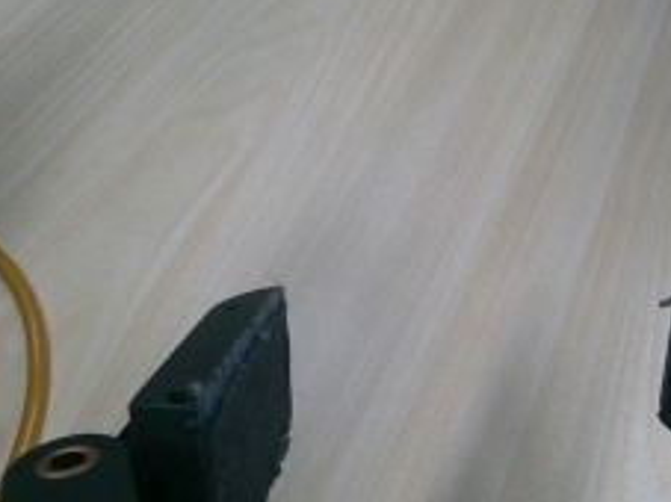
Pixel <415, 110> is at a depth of 0.23 m.
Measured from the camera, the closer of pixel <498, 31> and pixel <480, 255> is pixel <480, 255>.
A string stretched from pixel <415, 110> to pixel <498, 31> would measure 0.05 m.
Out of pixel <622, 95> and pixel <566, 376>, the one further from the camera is pixel <622, 95>.
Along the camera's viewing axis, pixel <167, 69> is 0.26 m out.
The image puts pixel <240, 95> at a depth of 0.25 m.
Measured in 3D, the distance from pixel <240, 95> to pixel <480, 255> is 0.11 m.
